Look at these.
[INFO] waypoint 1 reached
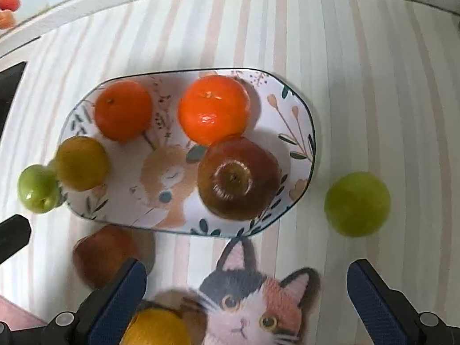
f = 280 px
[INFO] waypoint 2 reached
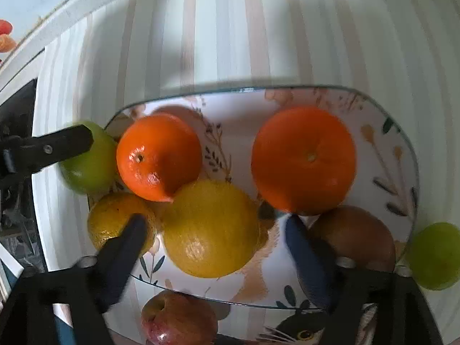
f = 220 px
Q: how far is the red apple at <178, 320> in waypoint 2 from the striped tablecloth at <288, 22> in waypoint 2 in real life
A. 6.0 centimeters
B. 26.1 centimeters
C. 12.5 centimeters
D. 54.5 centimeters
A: B
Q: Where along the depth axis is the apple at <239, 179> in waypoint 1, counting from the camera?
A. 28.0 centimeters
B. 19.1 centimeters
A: B
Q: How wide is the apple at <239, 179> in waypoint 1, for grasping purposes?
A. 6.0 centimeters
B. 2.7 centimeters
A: A
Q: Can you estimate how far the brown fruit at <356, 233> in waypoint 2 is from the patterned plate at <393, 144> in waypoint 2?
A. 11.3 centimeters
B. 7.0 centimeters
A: B
